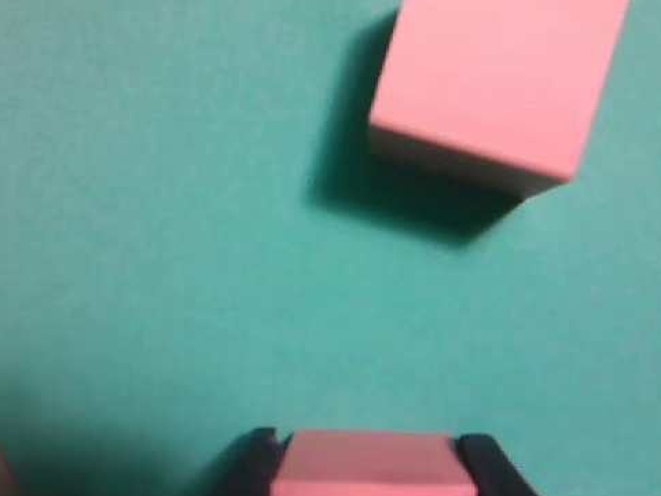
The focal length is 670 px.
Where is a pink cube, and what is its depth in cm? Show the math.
Location: (498, 63)
Edge pixels: (393, 34), (600, 94)
Apparent span = √((600 - 393)² + (94 - 34)²) = 216 px
Real span ≈ 3.0 cm
Depth = focal length · real span / apparent span = 670 · 3.0 / 216 = 9.3 cm
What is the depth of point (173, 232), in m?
0.12
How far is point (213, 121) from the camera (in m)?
0.12
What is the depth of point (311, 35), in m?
0.12
